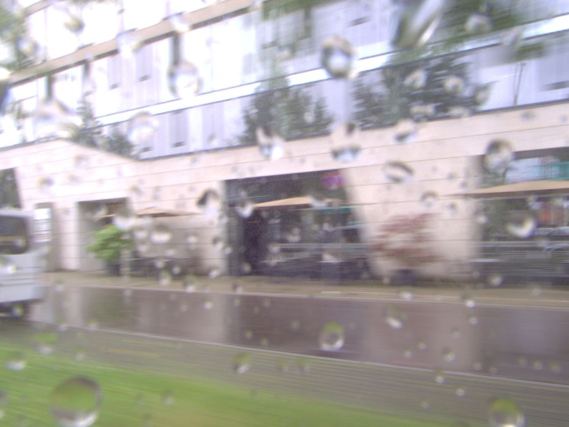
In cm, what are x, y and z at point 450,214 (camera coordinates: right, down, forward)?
(512, 3, 1553)

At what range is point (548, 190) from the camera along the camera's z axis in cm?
1197

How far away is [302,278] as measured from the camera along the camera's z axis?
16794 millimetres

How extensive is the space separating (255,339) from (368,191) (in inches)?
374

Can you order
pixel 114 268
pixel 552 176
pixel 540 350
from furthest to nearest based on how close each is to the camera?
pixel 114 268 → pixel 552 176 → pixel 540 350

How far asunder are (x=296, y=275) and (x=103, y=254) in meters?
9.15

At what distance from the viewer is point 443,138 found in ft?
51.6

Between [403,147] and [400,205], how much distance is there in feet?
5.89

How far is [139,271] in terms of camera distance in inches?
980

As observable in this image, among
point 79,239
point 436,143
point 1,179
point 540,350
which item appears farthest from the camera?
point 1,179

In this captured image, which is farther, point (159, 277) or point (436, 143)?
point (159, 277)

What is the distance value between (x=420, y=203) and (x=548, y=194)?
3735 mm

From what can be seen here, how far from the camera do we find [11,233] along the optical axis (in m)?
11.6

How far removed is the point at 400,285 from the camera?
14787 mm

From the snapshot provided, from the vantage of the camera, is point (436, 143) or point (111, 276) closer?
point (436, 143)

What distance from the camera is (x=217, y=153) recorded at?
20687mm

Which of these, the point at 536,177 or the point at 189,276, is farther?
the point at 189,276

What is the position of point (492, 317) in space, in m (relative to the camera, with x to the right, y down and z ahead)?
(4.09, 1.97, 9.76)

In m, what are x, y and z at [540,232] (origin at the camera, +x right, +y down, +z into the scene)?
(6.60, 0.48, 12.91)

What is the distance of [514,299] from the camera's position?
1186 centimetres

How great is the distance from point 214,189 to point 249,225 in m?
2.02

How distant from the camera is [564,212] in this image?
45.7 feet

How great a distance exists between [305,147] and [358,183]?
2511 mm
